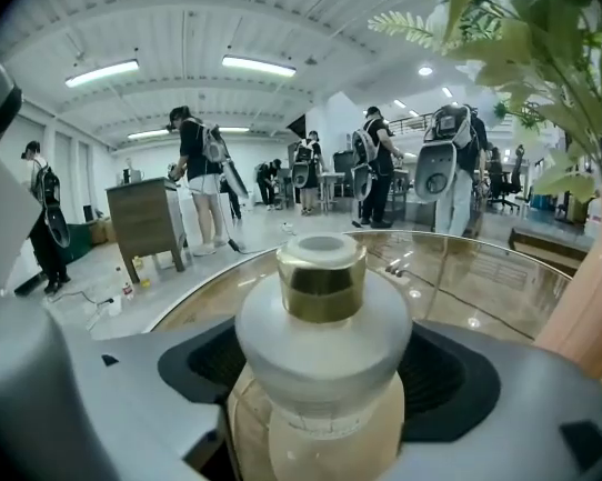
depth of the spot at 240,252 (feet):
4.9
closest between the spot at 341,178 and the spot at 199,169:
spot at 199,169
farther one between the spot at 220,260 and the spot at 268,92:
spot at 268,92
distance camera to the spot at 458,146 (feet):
2.5
